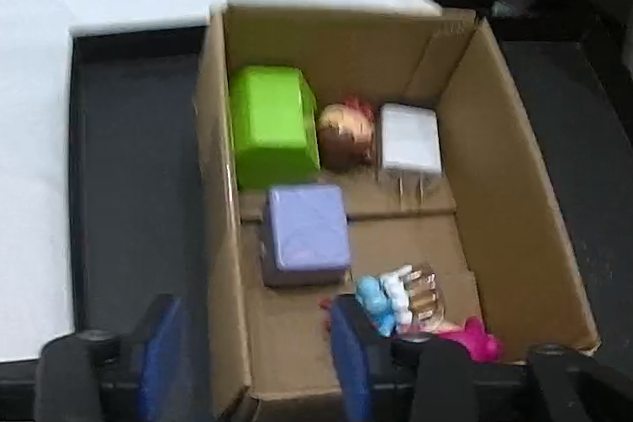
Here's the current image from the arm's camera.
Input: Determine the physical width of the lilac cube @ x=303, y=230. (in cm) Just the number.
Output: 4.3
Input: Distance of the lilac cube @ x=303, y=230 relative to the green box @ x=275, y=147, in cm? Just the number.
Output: 4.9
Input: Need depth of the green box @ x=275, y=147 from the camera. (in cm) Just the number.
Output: 33.2
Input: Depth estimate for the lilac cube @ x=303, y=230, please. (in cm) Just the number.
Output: 31.1
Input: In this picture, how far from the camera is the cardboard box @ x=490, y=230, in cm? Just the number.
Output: 33.2
